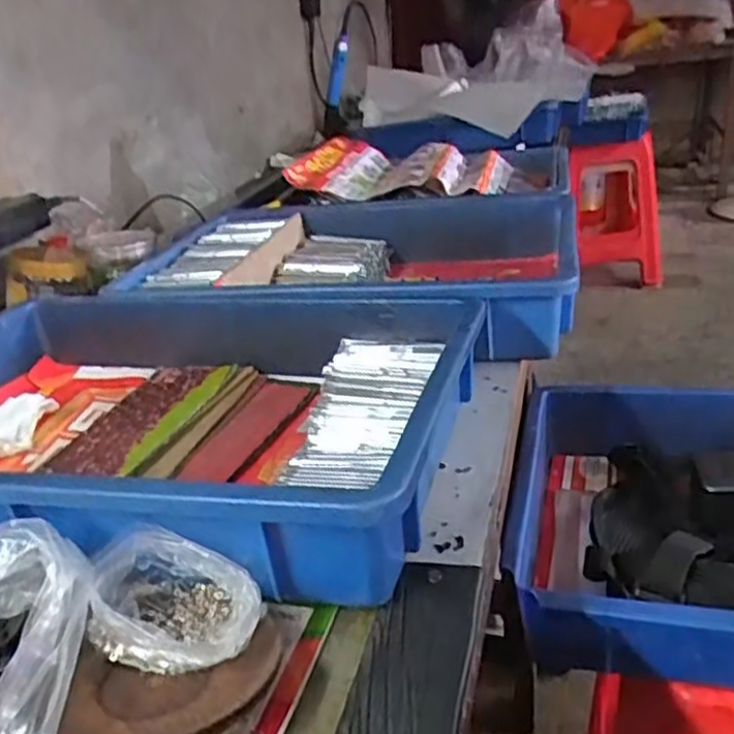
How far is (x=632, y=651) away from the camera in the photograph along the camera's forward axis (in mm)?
464

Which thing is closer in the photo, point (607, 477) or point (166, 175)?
point (607, 477)

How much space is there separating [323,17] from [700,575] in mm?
1694

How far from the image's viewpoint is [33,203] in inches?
31.30

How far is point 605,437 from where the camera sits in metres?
0.683

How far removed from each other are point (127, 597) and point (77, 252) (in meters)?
0.482

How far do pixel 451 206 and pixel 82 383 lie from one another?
44.3 centimetres

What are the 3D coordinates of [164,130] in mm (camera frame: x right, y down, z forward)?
(-300, -350, 1065)

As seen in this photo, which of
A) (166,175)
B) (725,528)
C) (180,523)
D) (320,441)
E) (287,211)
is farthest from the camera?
(166,175)

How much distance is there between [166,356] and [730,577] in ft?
1.587

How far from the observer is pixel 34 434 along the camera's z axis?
0.575 metres

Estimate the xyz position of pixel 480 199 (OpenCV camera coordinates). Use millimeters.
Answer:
(128, -190, 810)

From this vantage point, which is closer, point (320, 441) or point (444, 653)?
point (444, 653)

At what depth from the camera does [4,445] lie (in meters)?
0.544

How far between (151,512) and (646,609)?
0.294 m

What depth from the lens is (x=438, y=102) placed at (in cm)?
159.5

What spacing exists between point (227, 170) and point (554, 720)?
98.0cm

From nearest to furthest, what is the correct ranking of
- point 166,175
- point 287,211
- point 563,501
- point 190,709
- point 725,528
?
1. point 190,709
2. point 725,528
3. point 563,501
4. point 287,211
5. point 166,175

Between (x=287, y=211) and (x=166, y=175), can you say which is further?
(x=166, y=175)

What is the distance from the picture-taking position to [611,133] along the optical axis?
2.277 metres

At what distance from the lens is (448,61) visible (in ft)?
6.500

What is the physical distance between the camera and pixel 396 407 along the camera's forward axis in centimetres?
51.4

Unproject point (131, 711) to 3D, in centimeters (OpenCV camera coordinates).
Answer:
(-10.3, 15.1, 31.4)
